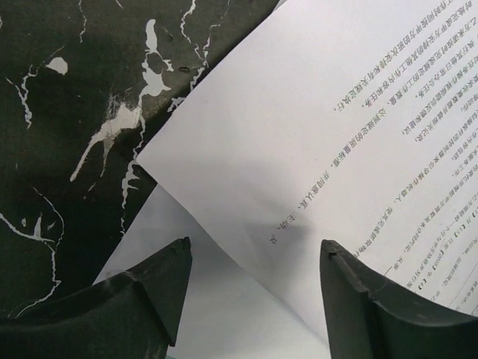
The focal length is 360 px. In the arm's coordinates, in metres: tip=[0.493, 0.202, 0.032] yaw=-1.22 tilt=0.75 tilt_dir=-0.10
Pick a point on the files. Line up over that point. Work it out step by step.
Files: at (384, 126)
Spot straight below the gripper: (241, 238)
Offset right in the image ≈ 0.075 m
Offset up in the image ≈ 0.048 m
Image right, in the arm's axes = (cos(yaw), sin(yaw)) = (cos(-1.22), sin(-1.22)) = (0.344, -0.939)
Image up, in the arm's axes = (-sin(yaw), cos(yaw)) = (0.939, 0.344)
Move = offset right · image right + offset up · image up = 0.075 · (0.344, -0.939) + 0.048 · (0.939, 0.344) = (0.071, -0.054) m
New position = tip + move = (0.493, 0.202) + (0.071, -0.054) = (0.564, 0.148) m
Distance to move = √(0.071² + (-0.054)²) = 0.089 m
Lined up to begin with (within 0.02 m)? 0.089 ≥ 0.02, so no
